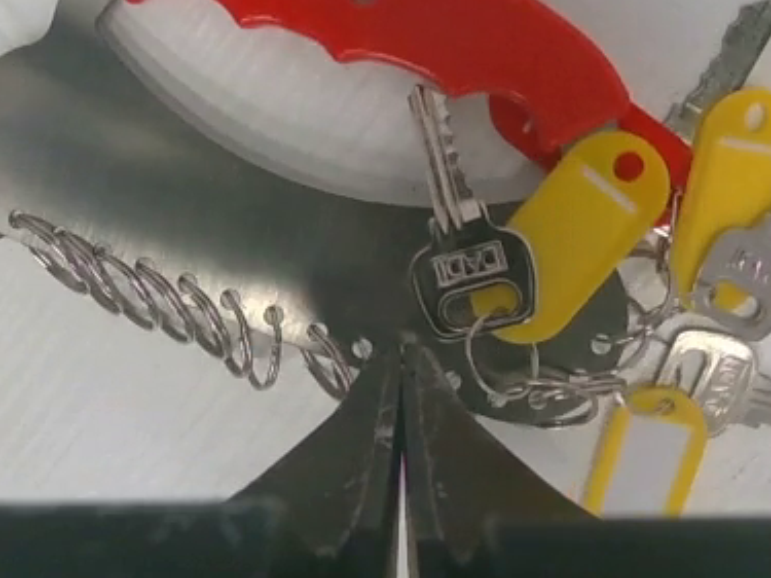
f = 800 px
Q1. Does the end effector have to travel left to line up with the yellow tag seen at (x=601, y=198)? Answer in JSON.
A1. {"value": false}

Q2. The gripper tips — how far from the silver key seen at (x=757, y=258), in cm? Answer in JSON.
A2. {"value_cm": 8.0}

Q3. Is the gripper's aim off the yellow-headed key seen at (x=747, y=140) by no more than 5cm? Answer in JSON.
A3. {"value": false}

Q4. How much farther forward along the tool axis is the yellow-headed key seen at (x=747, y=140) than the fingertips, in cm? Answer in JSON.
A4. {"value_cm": 4.2}

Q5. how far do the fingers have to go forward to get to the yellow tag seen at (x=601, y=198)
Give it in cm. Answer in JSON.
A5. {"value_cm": 2.8}

